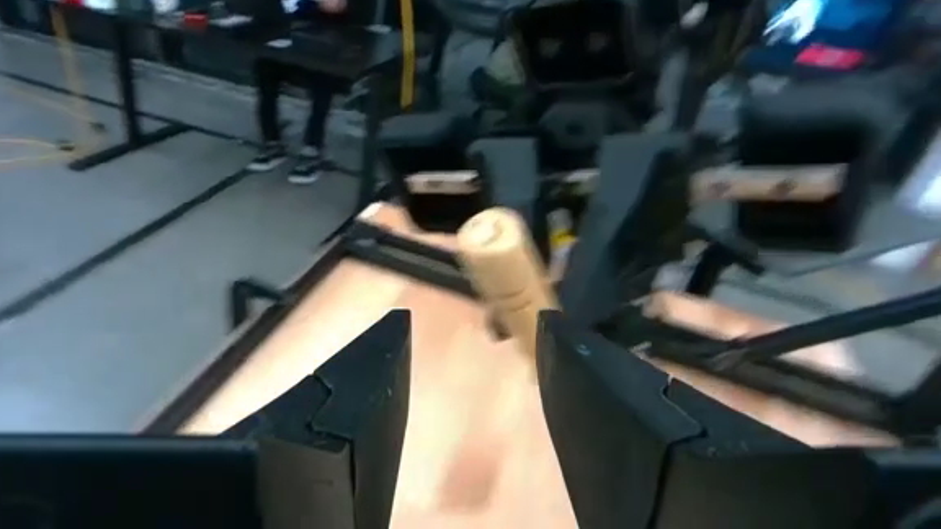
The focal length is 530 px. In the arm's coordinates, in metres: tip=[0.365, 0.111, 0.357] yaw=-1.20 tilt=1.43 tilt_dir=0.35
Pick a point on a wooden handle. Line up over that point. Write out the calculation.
Wooden handle: at (500, 260)
Going straight down, the gripper lands: below the image
Gap right in the image: about 0.010 m
Gap up in the image: about 0.031 m
Image right, in the arm's axes = (cos(yaw), sin(yaw)) = (cos(-1.20), sin(-1.20)) = (0.362, -0.932)
Image up, in the arm's axes = (-sin(yaw), cos(yaw)) = (0.932, 0.362)
Move = gap right * image right + gap up * image up = 0.010 * (0.362, -0.932) + 0.031 * (0.932, 0.362) = (0.033, 0.002) m
New position = tip + move = (0.365, 0.111) + (0.033, 0.002) = (0.398, 0.113) m
Length of the move = sqrt(0.033^2 + 0.002^2) = 0.033 m
Lined up to begin with (within 0.02 m)? 0.033 >= 0.02, so no
